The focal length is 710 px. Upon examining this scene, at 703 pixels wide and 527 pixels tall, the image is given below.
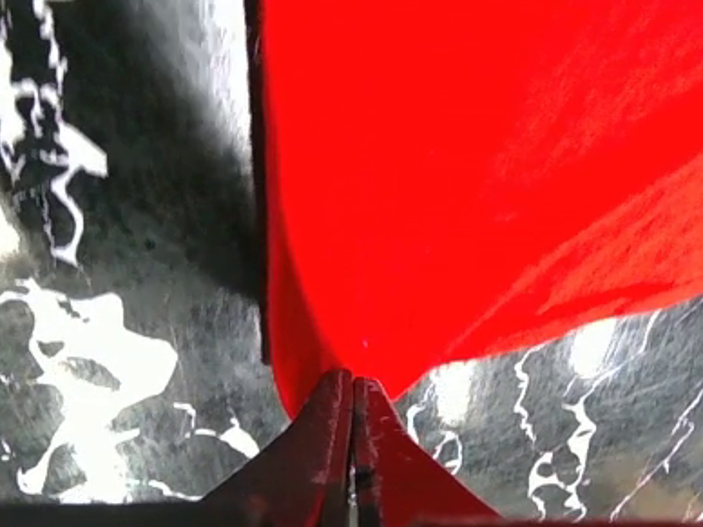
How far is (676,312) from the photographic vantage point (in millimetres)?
212

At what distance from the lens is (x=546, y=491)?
0.257 m

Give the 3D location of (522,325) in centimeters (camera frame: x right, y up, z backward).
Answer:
(4.4, -1.6, -18.2)

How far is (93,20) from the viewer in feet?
0.337

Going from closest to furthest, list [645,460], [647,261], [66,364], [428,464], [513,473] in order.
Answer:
[428,464], [66,364], [647,261], [513,473], [645,460]

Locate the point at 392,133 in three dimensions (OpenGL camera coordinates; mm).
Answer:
(8, 24, -134)

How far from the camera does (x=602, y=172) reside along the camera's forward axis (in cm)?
15.9

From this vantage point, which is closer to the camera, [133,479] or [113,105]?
[113,105]

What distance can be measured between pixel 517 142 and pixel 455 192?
1.6 centimetres

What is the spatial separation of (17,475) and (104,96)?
89mm

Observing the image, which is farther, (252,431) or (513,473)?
(513,473)

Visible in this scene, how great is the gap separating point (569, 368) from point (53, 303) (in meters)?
0.146

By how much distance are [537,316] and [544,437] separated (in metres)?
0.067

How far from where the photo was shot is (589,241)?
6.75 inches

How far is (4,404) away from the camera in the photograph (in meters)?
0.138

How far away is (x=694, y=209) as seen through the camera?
183mm

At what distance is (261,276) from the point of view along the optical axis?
0.143 meters

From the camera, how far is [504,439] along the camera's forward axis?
221 mm

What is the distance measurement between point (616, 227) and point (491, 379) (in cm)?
5.5

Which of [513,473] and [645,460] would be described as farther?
[645,460]

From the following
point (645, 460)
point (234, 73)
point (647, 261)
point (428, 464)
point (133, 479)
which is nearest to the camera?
point (428, 464)

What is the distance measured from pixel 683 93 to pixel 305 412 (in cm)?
10.9

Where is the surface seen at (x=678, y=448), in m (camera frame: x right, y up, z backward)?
(0.132, -0.075, -0.278)
